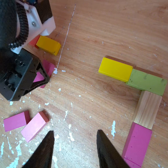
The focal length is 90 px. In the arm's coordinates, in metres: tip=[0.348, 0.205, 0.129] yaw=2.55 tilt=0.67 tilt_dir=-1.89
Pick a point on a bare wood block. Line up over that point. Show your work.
Bare wood block: at (147, 109)
Where the gripper would land: (87, 117)
Gap right in the image ≈ 0.112 m
Gap up in the image ≈ 0.020 m
Image right, in the arm's axes = (cos(yaw), sin(yaw)) = (cos(2.55), sin(2.55)) = (-0.830, 0.558)
Image up, in the arm's axes = (-sin(yaw), cos(yaw)) = (-0.558, -0.830)
Move = gap right · image right + gap up · image up = 0.112 · (-0.830, 0.558) + 0.020 · (-0.558, -0.830) = (-0.104, 0.046) m
Target = tip + move = (0.348, 0.205) + (-0.104, 0.046) = (0.244, 0.251) m
Distance to move = √((-0.104)² + 0.046²) = 0.114 m
Already lined up (within 0.02 m)? 0.114 ≥ 0.02, so no
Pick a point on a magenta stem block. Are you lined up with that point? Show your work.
Magenta stem block: at (136, 143)
Where the gripper would land: (87, 117)
Gap right in the image ≈ 0.090 m
Gap up in the image ≈ -0.037 m
Image right, in the arm's axes = (cos(yaw), sin(yaw)) = (cos(2.55), sin(2.55)) = (-0.830, 0.558)
Image up, in the arm's axes = (-sin(yaw), cos(yaw)) = (-0.558, -0.830)
Move = gap right · image right + gap up · image up = 0.090 · (-0.830, 0.558) + (-0.037) · (-0.558, -0.830) = (-0.054, 0.081) m
Target = tip + move = (0.348, 0.205) + (-0.054, 0.081) = (0.294, 0.286) m
Distance to move = √((-0.054)² + 0.081²) = 0.097 m
Lined up (within 0.02 m)? 0.097 ≥ 0.02, so no
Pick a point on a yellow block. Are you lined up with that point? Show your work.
Yellow block: at (115, 69)
Where the gripper would land: (87, 117)
Gap right in the image ≈ 0.060 m
Gap up in the image ≈ 0.093 m
Image right, in the arm's axes = (cos(yaw), sin(yaw)) = (cos(2.55), sin(2.55)) = (-0.830, 0.558)
Image up, in the arm's axes = (-sin(yaw), cos(yaw)) = (-0.558, -0.830)
Move = gap right · image right + gap up · image up = 0.060 · (-0.830, 0.558) + 0.093 · (-0.558, -0.830) = (-0.102, -0.044) m
Target = tip + move = (0.348, 0.205) + (-0.102, -0.044) = (0.246, 0.161) m
Distance to move = √((-0.102)² + (-0.044)²) = 0.111 m
Lined up (within 0.02 m)? 0.111 ≥ 0.02, so no
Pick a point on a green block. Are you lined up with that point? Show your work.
Green block: at (146, 81)
Where the gripper would land: (87, 117)
Gap right in the image ≈ 0.114 m
Gap up in the image ≈ 0.068 m
Image right, in the arm's axes = (cos(yaw), sin(yaw)) = (cos(2.55), sin(2.55)) = (-0.830, 0.558)
Image up, in the arm's axes = (-sin(yaw), cos(yaw)) = (-0.558, -0.830)
Move = gap right · image right + gap up · image up = 0.114 · (-0.830, 0.558) + 0.068 · (-0.558, -0.830) = (-0.133, 0.007) m
Target = tip + move = (0.348, 0.205) + (-0.133, 0.007) = (0.215, 0.212) m
Distance to move = √((-0.133)² + 0.007²) = 0.133 m
Lined up (within 0.02 m)? 0.133 ≥ 0.02, so no
